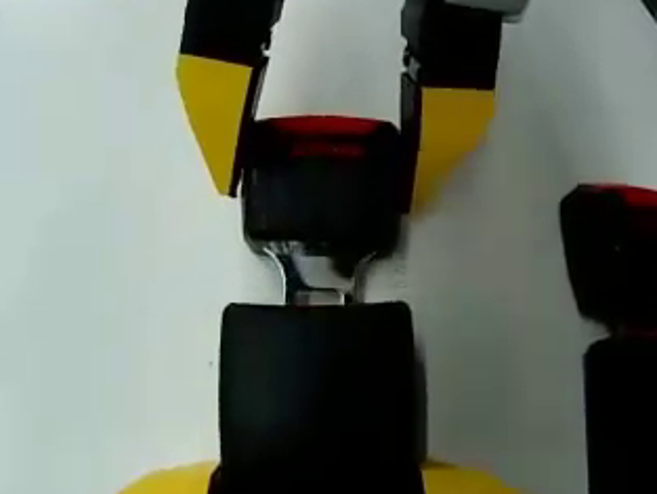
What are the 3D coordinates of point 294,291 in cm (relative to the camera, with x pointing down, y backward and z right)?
(1.4, -14.1, -1.1)

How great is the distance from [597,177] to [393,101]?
0.093m

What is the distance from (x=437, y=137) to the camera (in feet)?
0.391

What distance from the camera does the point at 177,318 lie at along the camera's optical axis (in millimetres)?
142

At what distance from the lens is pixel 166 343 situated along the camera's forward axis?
0.139 metres

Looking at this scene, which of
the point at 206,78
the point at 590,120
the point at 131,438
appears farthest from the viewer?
the point at 590,120

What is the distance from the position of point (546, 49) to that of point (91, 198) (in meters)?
0.224

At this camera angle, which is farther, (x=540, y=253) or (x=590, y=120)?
(x=590, y=120)

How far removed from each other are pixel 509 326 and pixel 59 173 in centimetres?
18.8

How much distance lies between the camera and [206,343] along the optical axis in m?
0.139

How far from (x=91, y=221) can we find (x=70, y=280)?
0.025 m

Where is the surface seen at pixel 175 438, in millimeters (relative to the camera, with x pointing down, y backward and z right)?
(61, -127, -49)

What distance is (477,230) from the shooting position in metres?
0.154

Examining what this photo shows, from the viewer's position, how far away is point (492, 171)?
6.43 inches

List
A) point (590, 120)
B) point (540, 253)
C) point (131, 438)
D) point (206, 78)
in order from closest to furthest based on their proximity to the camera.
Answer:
point (206, 78)
point (131, 438)
point (540, 253)
point (590, 120)

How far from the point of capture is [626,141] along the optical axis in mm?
171

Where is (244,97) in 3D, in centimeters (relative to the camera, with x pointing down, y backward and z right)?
(-3.9, -11.1, -2.2)

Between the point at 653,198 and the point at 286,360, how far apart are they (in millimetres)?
134

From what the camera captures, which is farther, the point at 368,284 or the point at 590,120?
the point at 590,120

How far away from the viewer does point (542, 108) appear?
6.93 inches

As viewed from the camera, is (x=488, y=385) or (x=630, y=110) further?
(x=630, y=110)

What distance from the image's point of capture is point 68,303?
5.67 inches

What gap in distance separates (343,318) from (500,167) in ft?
0.317
